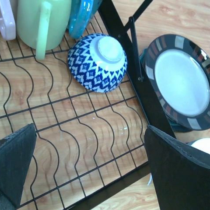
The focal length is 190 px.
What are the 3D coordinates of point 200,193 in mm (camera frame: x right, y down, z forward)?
(38, 36, 78)

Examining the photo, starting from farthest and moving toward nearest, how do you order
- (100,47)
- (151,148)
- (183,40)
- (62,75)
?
(183,40) → (62,75) → (100,47) → (151,148)

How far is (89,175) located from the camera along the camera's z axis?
32.2 cm

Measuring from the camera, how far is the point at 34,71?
0.336m

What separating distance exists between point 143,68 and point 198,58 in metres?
0.196

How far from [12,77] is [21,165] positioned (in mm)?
243

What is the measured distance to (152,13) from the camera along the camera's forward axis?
21.26 inches

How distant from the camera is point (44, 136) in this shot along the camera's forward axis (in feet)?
1.012

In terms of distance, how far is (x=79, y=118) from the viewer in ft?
1.136

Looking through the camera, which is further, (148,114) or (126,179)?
(148,114)

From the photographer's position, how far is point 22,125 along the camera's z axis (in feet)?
0.979

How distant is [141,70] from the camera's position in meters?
0.364

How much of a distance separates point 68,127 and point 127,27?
0.696 feet

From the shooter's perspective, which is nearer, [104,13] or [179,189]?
[179,189]

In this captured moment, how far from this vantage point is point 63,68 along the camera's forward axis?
0.363 meters

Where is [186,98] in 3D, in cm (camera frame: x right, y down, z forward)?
(17.6, -1.4, 42.4)

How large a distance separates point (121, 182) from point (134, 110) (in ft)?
0.456

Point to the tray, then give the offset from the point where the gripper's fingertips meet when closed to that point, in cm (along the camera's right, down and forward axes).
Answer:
(88, 144), offset (-1.7, 5.2, 19.0)
